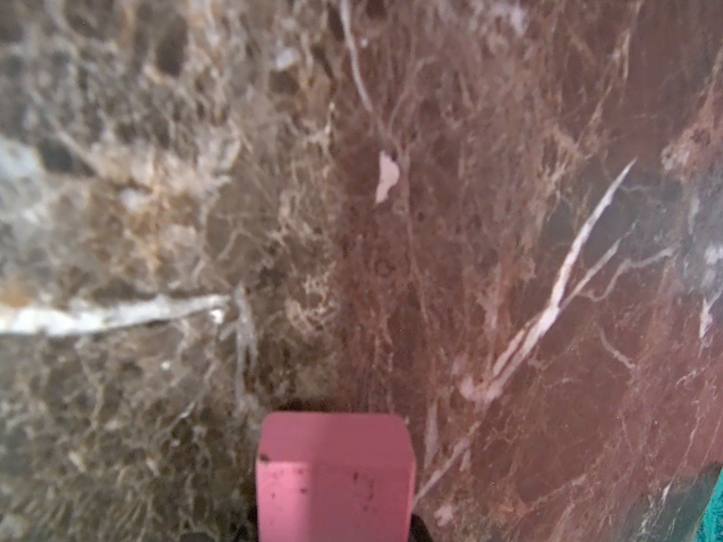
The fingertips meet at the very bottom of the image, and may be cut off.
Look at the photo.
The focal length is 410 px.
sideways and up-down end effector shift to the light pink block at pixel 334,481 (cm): 0.1 right and 2.8 up
